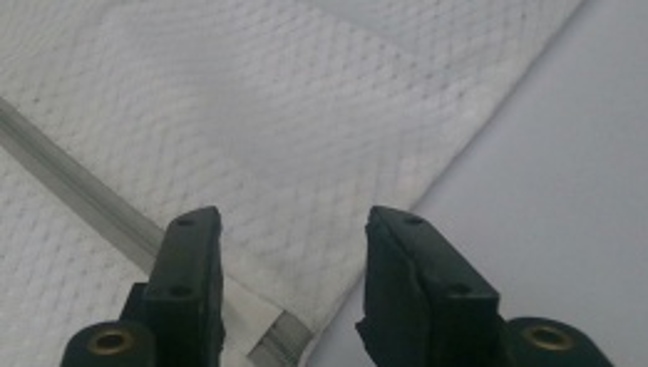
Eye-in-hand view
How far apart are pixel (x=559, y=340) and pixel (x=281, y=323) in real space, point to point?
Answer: about 9.4 cm
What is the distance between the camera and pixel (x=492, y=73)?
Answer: about 21.3 cm
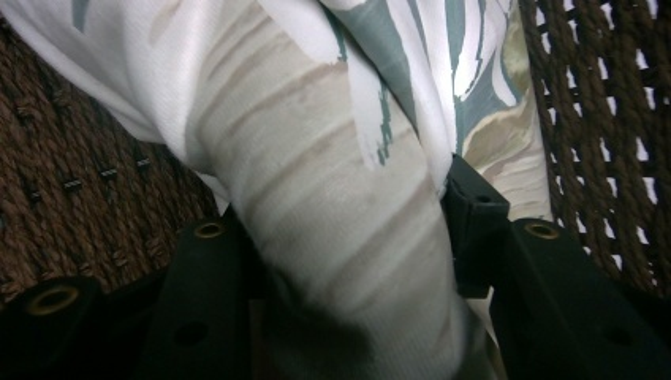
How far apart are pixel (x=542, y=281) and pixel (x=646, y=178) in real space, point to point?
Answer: about 7.1 cm
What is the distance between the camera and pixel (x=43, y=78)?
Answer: about 10.7 cm
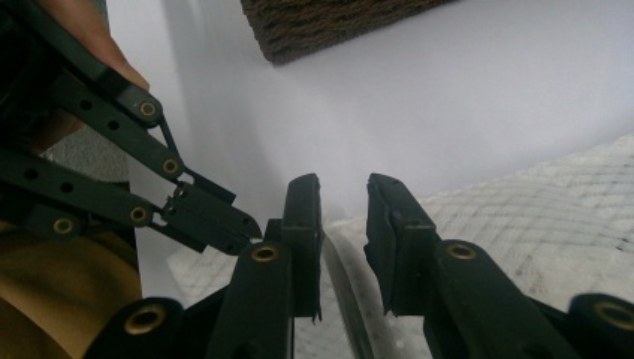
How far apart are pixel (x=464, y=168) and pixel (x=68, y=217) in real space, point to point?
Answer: about 18.2 cm
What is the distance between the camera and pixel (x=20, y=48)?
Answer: about 10.0 cm
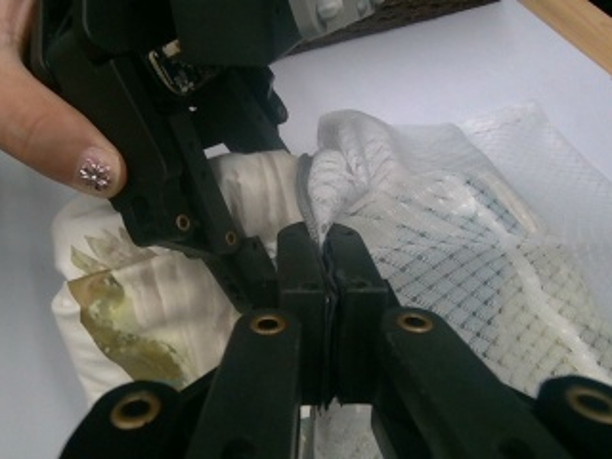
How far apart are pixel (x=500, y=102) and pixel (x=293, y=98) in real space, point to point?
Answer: about 16.2 cm
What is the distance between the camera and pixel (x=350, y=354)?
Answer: about 8.1 cm
